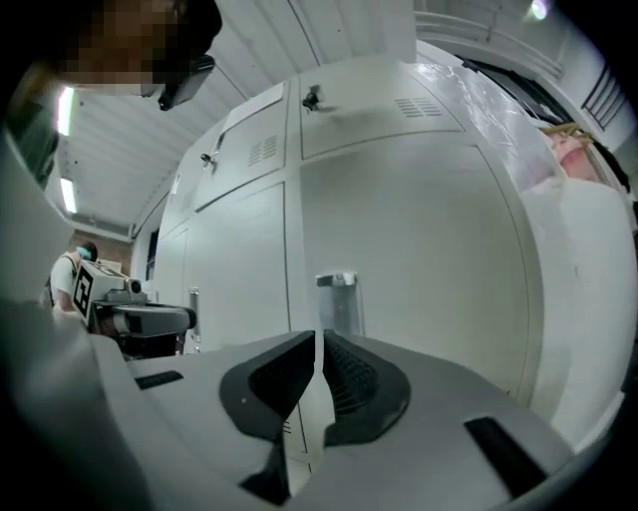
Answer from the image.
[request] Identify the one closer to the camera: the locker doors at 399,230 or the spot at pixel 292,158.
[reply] The locker doors at 399,230.
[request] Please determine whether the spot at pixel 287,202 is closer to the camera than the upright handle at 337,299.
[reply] No.
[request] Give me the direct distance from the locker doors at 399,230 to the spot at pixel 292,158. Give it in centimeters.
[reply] Around 18.7 centimeters.
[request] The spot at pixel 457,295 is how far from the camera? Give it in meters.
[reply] Around 0.115 meters.
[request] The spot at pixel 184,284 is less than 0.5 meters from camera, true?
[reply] Yes.
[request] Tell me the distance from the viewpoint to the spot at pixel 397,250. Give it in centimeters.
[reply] Around 14.2 centimeters.
